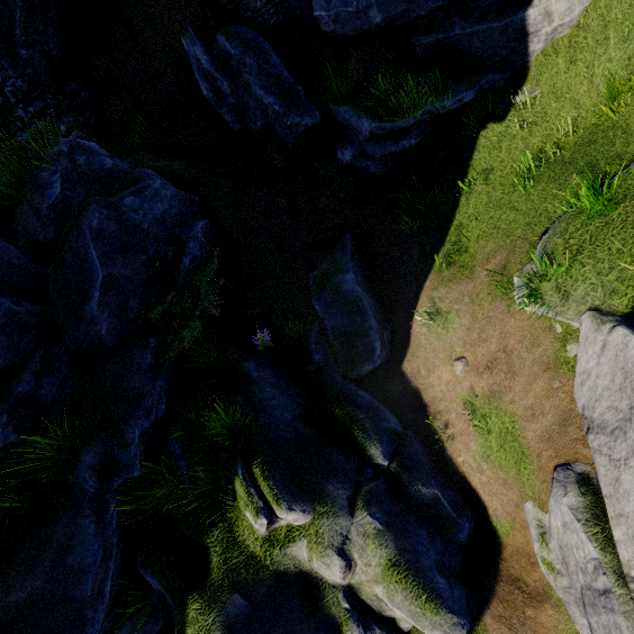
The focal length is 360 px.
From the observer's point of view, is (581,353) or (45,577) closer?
(581,353)

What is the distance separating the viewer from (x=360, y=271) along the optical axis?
871cm

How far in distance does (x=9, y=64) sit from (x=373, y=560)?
16.0 m

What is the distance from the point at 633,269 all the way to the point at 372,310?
15.0ft

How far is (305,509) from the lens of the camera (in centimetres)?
564

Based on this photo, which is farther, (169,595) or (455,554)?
(455,554)

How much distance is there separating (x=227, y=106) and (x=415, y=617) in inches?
500

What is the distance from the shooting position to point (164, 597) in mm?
6072

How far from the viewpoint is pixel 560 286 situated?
5.01 m

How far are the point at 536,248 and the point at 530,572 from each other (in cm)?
510

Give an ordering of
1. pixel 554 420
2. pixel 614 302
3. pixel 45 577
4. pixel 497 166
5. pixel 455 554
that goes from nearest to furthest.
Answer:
pixel 614 302
pixel 554 420
pixel 45 577
pixel 455 554
pixel 497 166

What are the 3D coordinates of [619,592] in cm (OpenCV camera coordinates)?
(295, 269, 334)

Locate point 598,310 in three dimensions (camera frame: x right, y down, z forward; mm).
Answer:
(3739, -77, 4628)

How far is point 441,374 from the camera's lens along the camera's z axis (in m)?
7.21

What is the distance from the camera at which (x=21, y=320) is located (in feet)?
21.9

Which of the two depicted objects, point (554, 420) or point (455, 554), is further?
point (455, 554)

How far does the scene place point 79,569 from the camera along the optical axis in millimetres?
5393

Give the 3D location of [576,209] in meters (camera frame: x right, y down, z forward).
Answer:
(3.88, -1.60, 5.26)

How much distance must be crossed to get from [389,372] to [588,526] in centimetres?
463

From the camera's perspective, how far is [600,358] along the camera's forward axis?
416cm

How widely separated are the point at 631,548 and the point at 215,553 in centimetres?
538

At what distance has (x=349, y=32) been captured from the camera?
8.02 meters

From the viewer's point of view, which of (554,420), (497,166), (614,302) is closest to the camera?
(614,302)
